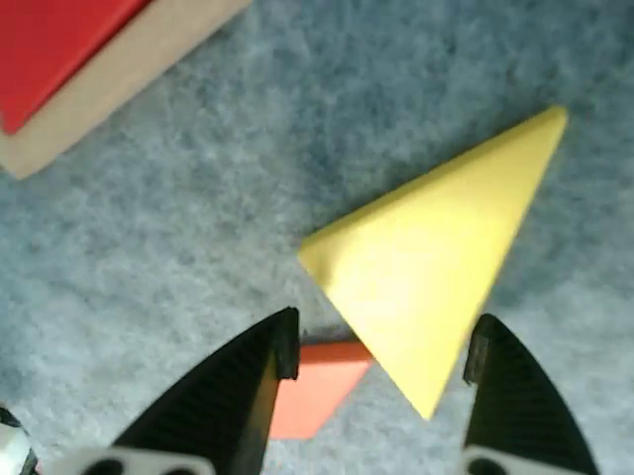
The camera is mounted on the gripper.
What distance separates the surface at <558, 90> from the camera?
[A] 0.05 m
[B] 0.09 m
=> B
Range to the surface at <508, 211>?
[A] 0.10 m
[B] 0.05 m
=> A
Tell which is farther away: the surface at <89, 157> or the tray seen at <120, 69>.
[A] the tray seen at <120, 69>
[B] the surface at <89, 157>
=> B
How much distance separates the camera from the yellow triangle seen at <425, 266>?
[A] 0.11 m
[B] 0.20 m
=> A
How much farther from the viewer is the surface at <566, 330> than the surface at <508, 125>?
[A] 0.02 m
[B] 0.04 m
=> A
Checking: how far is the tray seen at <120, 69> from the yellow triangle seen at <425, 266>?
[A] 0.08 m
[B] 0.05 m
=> A
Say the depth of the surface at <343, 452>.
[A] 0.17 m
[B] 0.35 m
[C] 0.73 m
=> A
